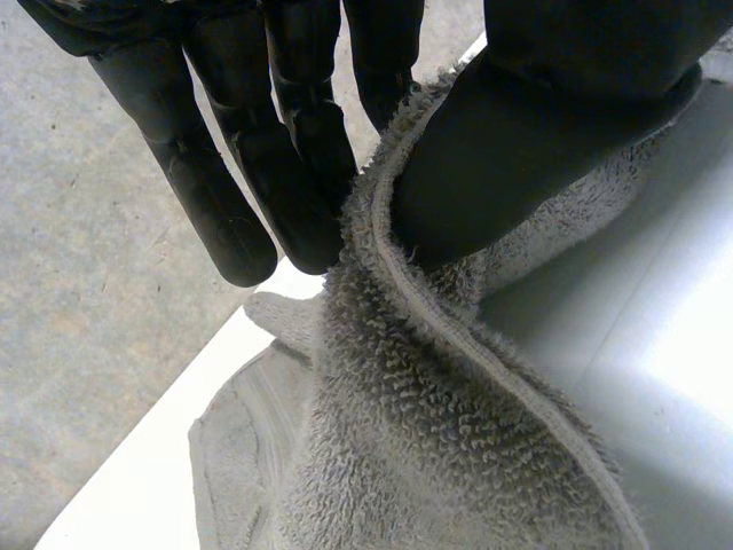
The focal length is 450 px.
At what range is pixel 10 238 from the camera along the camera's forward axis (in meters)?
0.528

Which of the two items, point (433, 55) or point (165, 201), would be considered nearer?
point (165, 201)

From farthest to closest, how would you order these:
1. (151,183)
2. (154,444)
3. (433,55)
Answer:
(433,55) → (151,183) → (154,444)

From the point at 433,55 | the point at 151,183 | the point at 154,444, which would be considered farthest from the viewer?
the point at 433,55

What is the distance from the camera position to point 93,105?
1.814ft

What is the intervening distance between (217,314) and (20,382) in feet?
0.797

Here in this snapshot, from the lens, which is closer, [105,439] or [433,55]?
[105,439]

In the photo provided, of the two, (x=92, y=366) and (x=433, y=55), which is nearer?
(x=92, y=366)

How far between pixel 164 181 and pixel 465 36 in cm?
56.6

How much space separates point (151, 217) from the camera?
1.945ft

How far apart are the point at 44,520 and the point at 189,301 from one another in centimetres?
32.5

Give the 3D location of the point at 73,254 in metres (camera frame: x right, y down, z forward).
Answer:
(-0.367, -0.030, 0.558)

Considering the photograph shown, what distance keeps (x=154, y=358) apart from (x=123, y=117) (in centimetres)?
31.7

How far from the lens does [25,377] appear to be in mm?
547

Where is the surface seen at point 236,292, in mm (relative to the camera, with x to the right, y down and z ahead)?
(-189, 20, 649)

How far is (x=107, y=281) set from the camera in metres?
0.576

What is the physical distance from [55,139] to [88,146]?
35 millimetres

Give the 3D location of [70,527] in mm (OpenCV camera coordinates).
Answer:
(-339, 284, 508)

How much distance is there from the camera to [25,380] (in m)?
0.547

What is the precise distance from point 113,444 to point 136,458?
4.46 inches

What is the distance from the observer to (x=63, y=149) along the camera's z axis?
544mm

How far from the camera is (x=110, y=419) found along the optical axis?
591 mm

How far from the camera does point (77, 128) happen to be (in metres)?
0.548
